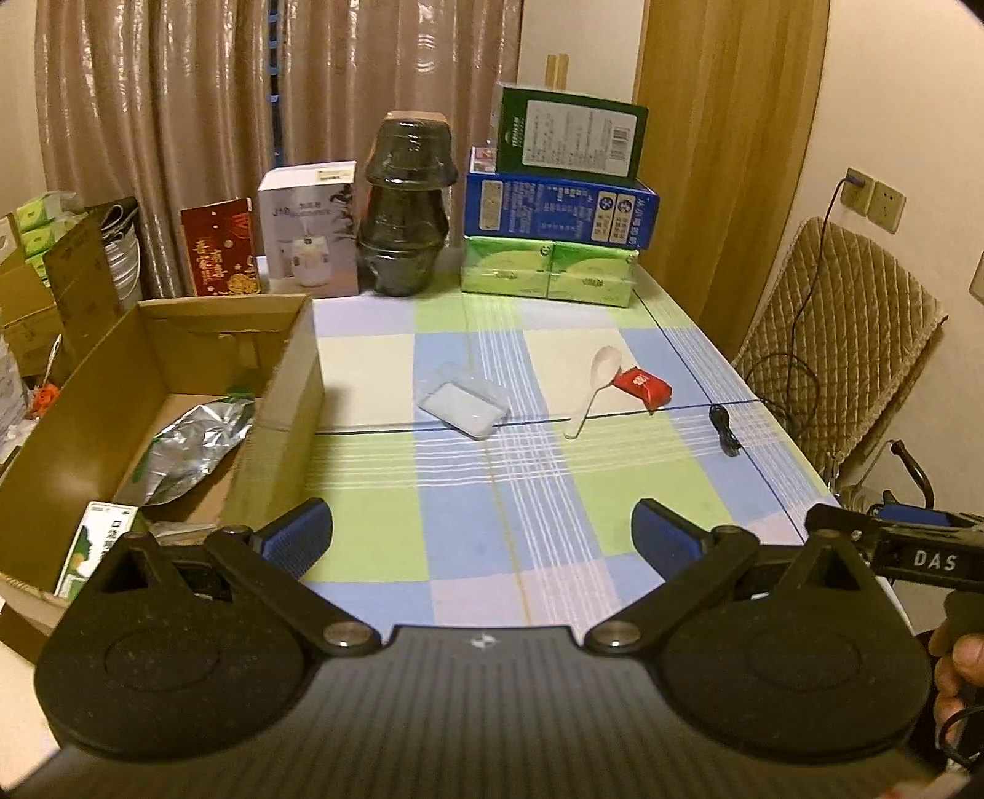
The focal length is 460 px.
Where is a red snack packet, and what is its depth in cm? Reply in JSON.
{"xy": [633, 381], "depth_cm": 51.9}
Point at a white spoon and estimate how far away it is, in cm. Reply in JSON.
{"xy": [606, 364], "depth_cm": 55.3}
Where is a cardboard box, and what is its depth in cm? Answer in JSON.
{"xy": [527, 206], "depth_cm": 59.7}
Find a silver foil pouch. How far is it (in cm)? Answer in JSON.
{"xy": [189, 447], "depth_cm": 35.8}
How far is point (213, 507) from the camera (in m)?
0.35
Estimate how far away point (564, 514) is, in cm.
39.2
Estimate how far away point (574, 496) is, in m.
0.41
